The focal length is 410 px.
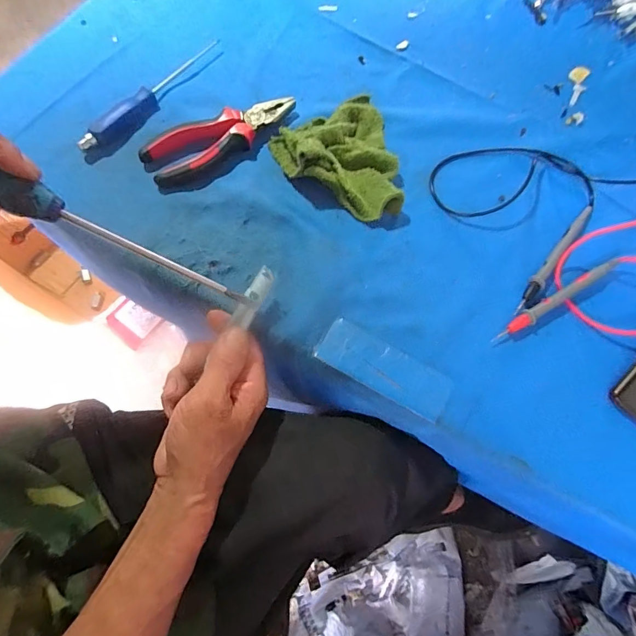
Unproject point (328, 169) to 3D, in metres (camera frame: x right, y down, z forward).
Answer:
(0.010, -0.140, 0.387)

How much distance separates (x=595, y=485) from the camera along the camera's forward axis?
31.9 centimetres

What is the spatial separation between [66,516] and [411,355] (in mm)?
306

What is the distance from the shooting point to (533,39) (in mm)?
494

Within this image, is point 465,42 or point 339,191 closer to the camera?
point 339,191

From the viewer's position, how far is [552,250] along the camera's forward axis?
38.4cm

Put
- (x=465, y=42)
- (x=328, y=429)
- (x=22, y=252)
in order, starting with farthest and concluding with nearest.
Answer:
(x=22, y=252) → (x=465, y=42) → (x=328, y=429)

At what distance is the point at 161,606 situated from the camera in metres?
0.267

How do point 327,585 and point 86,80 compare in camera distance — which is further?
point 327,585

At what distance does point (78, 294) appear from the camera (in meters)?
1.017

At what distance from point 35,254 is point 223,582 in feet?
3.216

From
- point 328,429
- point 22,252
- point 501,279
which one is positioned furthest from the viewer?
point 22,252

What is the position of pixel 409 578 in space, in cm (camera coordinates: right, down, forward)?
(18.7, 53.1, 83.4)

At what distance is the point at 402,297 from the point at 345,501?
0.176m

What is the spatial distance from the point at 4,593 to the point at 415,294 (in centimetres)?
37.2

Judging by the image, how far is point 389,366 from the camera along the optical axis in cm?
34.5

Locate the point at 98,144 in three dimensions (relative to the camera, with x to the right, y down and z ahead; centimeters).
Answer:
(-21.4, -16.9, 39.8)

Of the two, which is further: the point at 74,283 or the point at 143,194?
the point at 74,283

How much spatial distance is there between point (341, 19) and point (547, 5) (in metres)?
0.261

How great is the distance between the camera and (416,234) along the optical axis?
392 millimetres

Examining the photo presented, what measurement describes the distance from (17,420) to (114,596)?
184 millimetres

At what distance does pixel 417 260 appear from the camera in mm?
381

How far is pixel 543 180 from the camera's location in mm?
416
